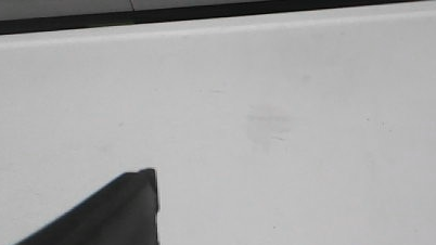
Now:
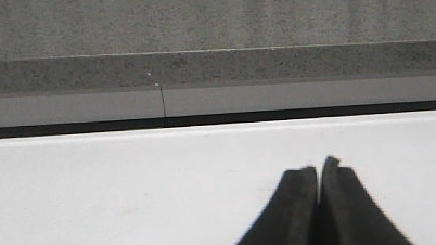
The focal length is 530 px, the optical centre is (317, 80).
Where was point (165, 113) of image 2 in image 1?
[133, 8]
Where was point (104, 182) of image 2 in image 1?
[71, 107]
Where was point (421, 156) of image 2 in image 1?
[434, 70]
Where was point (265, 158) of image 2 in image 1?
[254, 73]
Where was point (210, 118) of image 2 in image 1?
[188, 13]
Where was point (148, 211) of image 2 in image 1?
[123, 149]
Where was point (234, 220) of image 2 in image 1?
[222, 162]
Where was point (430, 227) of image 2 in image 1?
out of view
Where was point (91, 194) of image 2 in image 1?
[57, 124]
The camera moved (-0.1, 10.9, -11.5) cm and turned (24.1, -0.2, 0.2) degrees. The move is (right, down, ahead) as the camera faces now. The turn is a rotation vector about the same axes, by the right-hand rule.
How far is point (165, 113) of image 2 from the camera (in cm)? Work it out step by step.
In image 1: (133, 8)
Lens distortion: small
With the camera's turn undone = (133, 8) rotated by (-24.1, 0.2, -0.2) degrees = (129, 236)
Shift in y = 236 - 113 = 123 px
Pixels from centre = 236 - 80 = 156 px
Depth = (focal length × move down - pixels from centre × move ahead) / shift = (530 × 10.9 - 156 × (-11.5)) / 123 = (5777 - (-1794)) / 123 = 7571 / 123 = 61.6 cm
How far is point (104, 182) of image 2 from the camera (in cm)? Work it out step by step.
In image 1: (71, 107)
Lens distortion: small
With the camera's turn undone = (71, 107) rotated by (-24.1, 0.2, -0.2) degrees = (44, 351)
Shift in y = 351 - 182 = 169 px
Pixels from centre = 351 - 80 = 271 px
Depth = (focal length × move down - pixels from centre × move ahead) / shift = (530 × 10.9 - 271 × (-11.5)) / 169 = (5777 - (-3116.5)) / 169 = 8893.5 / 169 = 52.6 cm
